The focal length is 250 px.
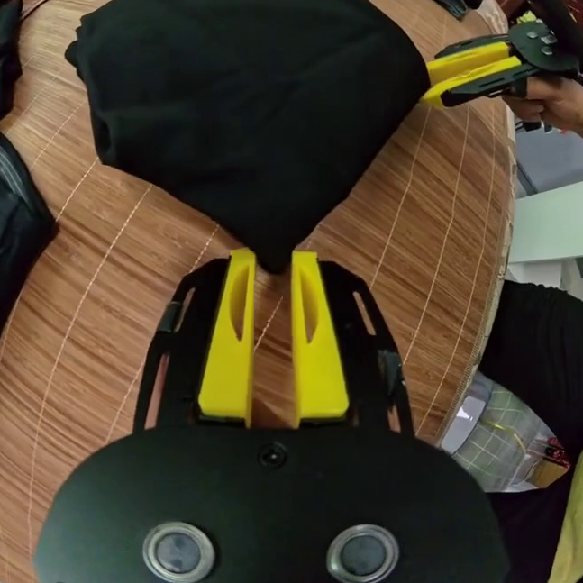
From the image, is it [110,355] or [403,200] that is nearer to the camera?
[110,355]

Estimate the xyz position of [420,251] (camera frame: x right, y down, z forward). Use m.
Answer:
(0.123, -0.035, 0.225)

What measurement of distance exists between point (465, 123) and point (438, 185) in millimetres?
148

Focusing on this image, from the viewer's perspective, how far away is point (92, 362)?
0.480 ft

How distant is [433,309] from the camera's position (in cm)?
23.0

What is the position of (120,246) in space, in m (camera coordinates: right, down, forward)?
(-0.119, -0.029, 0.151)

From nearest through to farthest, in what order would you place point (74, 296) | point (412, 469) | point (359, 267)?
point (412, 469), point (74, 296), point (359, 267)

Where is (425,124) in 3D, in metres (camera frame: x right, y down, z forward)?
(0.163, -0.187, 0.234)

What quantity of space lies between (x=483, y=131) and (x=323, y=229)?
0.34 m

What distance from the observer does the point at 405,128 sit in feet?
0.74

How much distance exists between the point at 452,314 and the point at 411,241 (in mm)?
92

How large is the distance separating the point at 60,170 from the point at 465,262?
39.5cm

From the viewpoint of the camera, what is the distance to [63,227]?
5.28 inches

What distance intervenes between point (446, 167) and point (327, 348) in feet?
0.92

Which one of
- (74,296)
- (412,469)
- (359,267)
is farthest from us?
(359,267)

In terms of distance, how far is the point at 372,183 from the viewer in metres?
0.21

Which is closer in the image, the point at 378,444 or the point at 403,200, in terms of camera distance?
the point at 378,444

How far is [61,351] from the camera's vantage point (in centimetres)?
13.8

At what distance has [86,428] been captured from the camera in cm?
14.4

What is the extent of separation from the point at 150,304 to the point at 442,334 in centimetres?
26.4

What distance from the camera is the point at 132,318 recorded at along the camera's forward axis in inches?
6.13

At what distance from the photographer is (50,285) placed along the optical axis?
0.437 feet

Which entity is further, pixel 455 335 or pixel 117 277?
pixel 455 335
